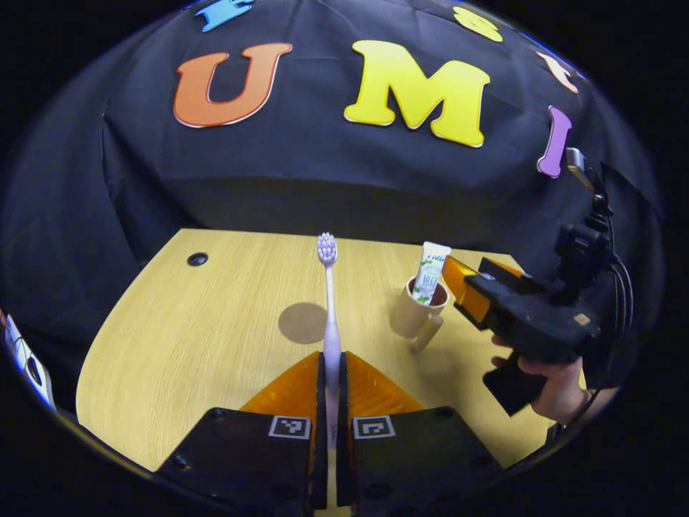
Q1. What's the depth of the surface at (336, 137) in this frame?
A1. I'd say 0.439 m.

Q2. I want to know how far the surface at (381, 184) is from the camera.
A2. Estimated at 0.512 m.

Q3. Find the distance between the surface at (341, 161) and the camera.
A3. 0.475 m.

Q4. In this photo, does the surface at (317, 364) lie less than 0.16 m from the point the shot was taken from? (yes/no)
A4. yes

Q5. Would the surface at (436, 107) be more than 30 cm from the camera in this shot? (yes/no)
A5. yes

